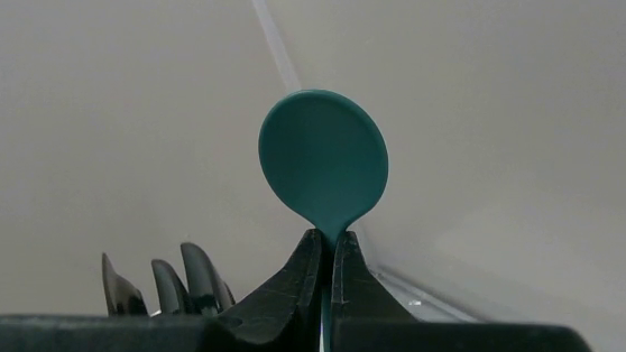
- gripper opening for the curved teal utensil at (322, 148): 44 mm.
